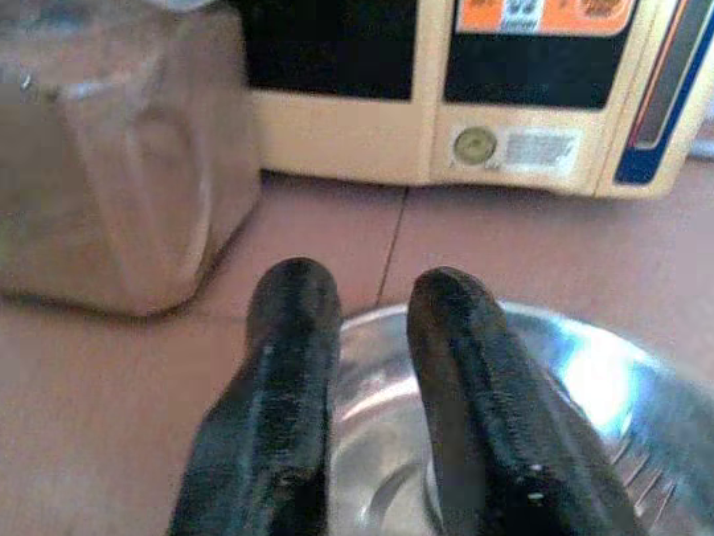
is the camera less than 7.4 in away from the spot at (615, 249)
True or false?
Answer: false
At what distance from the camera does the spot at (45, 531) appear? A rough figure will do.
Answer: ~6 in
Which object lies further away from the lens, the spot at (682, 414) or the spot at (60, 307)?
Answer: the spot at (60, 307)
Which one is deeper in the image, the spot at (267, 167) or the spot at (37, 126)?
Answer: the spot at (267, 167)
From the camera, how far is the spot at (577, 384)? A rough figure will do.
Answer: ~7 in
